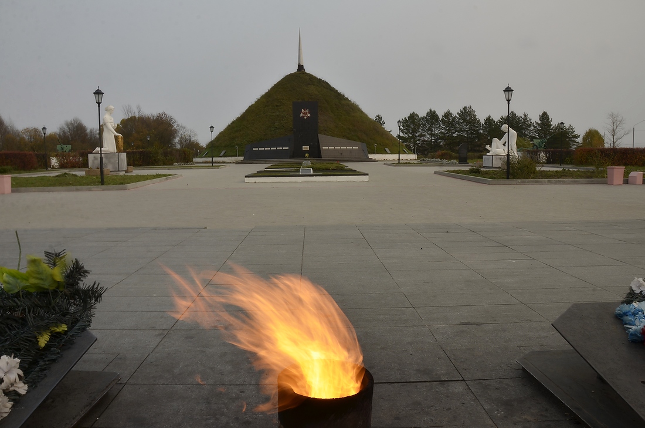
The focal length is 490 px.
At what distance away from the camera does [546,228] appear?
8.59 m

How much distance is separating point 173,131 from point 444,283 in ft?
229

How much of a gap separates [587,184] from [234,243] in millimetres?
17804

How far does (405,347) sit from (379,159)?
6133 cm

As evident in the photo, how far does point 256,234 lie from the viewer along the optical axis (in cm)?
814

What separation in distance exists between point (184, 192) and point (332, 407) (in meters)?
16.0

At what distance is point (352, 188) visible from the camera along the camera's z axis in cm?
1820

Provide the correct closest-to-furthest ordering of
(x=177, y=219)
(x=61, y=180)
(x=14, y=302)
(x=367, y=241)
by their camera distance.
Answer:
(x=14, y=302), (x=367, y=241), (x=177, y=219), (x=61, y=180)

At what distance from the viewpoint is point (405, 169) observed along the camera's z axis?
35.3 m

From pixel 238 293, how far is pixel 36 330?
106 inches

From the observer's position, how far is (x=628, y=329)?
2.38 meters

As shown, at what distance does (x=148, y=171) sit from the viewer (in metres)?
36.0

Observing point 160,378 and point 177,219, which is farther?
point 177,219

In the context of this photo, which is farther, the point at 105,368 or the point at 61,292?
the point at 105,368

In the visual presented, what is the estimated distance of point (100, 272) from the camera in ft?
18.5

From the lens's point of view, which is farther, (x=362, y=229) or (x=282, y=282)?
(x=362, y=229)

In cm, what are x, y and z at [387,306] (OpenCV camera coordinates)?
(58, 81, 429)

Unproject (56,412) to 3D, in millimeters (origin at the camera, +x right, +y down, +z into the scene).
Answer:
(-1274, 949, 2332)

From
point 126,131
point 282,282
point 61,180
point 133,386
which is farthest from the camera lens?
point 126,131

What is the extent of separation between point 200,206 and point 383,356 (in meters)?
10.1

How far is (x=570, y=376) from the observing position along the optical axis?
2.74m

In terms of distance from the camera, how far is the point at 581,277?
16.9 feet

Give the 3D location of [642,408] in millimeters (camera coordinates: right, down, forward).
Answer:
(1246, 755, 1894)
